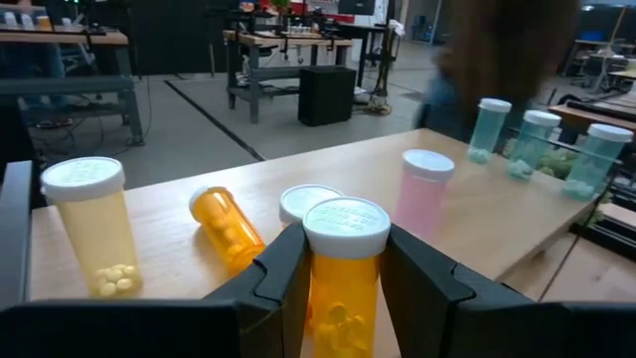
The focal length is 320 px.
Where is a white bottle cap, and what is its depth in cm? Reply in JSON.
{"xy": [427, 164], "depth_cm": 16.1}
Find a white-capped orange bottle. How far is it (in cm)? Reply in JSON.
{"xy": [345, 223], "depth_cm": 9.3}
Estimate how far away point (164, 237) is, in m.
0.18
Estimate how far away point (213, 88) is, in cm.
429.2
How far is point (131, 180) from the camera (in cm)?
205.5
